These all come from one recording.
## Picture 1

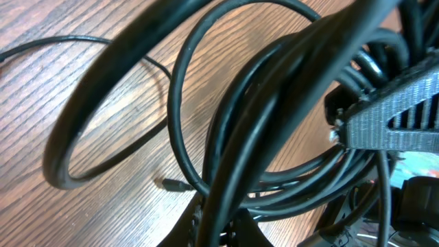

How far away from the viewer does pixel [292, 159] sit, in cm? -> 36.9 centimetres or so.
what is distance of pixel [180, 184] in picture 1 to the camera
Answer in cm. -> Around 26.0 centimetres.
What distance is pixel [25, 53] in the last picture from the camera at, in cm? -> Its depth is about 20.4 centimetres.
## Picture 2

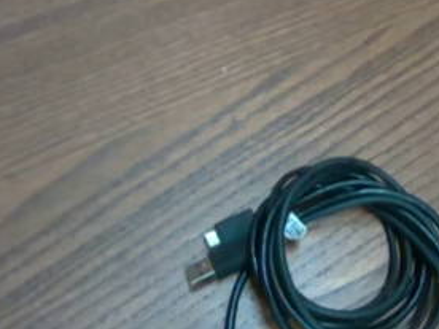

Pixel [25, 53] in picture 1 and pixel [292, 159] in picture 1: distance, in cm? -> The distance is about 36.4 centimetres.
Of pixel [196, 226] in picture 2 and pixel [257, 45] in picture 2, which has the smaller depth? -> Pixel [196, 226] in picture 2 is closer.
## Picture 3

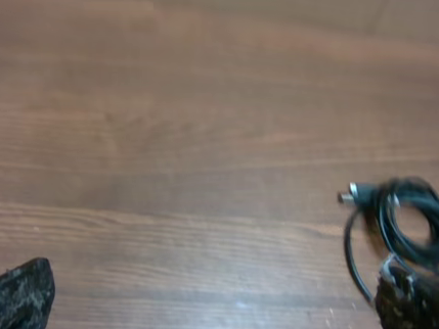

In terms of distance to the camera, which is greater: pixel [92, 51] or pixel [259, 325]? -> I think pixel [92, 51].
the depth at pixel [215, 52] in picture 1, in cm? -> Roughly 30.6 centimetres.
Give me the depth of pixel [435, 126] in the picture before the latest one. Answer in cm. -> Looks like 29.0 centimetres.
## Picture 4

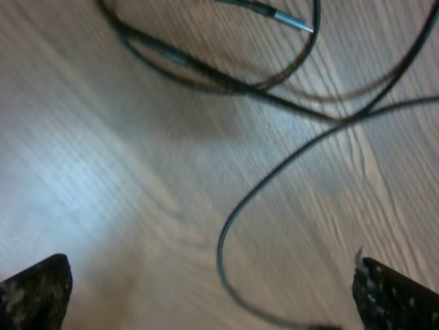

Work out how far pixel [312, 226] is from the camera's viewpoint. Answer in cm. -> Its depth is about 26.7 centimetres.
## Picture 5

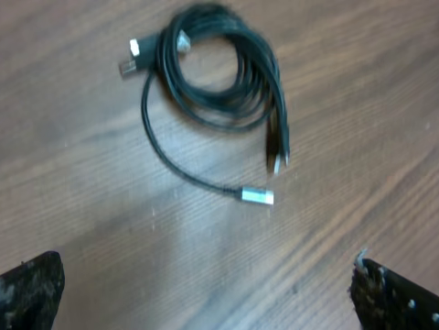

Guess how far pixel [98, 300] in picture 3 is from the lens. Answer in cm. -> Somewhere near 27.1 centimetres.
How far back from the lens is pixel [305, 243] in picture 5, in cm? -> The camera is 26.3 centimetres from pixel [305, 243] in picture 5.
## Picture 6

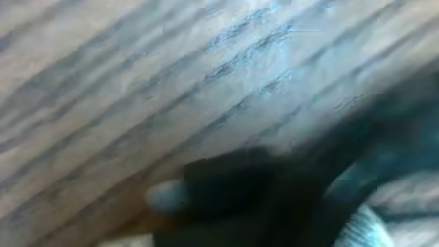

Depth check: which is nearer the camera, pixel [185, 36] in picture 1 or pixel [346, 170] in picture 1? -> It's pixel [346, 170] in picture 1.
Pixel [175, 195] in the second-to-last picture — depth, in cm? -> Somewhere near 24.4 centimetres.
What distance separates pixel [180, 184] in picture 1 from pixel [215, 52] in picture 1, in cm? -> My estimate is 17.9 centimetres.
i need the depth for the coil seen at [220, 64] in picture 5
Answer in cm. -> That's 26.8 centimetres.
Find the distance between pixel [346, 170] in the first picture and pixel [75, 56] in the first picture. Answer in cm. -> Around 25.4 centimetres.
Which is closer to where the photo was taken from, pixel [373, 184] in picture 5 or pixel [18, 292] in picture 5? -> Should be pixel [18, 292] in picture 5.
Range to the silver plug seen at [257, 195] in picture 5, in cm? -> That's 25.7 centimetres.
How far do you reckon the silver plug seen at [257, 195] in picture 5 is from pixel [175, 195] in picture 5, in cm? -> That's roughly 7.0 centimetres.
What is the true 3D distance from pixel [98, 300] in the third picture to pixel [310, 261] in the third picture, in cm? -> Around 19.2 centimetres.
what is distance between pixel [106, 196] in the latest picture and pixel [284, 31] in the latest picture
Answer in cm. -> My estimate is 5.5 centimetres.
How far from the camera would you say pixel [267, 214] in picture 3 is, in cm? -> About 33.9 centimetres from the camera.
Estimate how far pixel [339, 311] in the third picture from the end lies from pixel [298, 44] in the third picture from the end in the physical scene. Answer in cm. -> Somewhere around 26.3 centimetres.
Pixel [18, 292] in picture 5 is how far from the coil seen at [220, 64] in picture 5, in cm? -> Around 23.7 centimetres.
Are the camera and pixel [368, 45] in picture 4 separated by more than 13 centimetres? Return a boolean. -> true
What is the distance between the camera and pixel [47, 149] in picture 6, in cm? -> I'd estimate 10.3 centimetres.
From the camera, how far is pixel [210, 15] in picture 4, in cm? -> I'd say 20.5 centimetres.
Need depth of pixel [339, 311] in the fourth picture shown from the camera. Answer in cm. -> 30.5 centimetres.
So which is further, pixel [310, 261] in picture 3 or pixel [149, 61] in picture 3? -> Farther: pixel [149, 61] in picture 3
